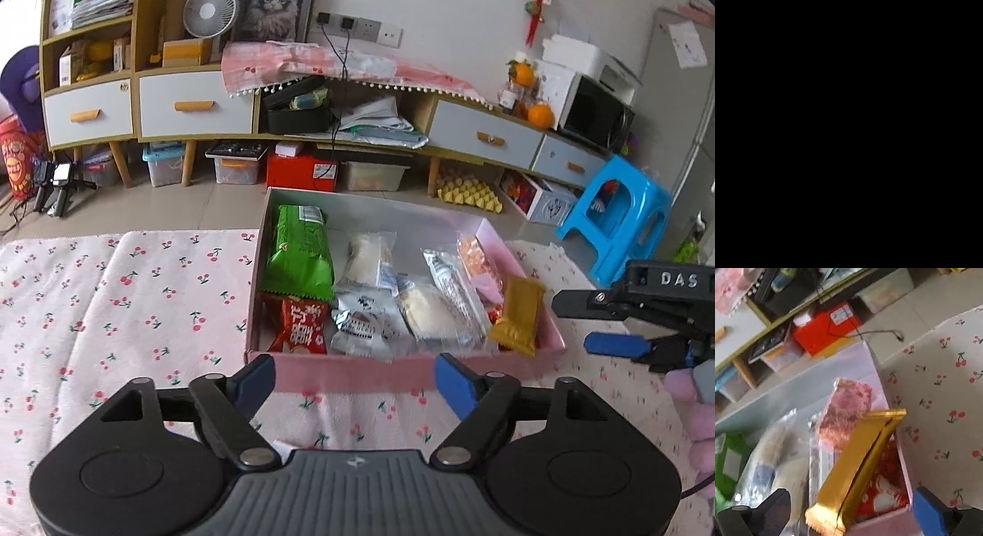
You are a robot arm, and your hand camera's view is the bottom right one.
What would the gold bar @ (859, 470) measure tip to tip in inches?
4.1 inches.

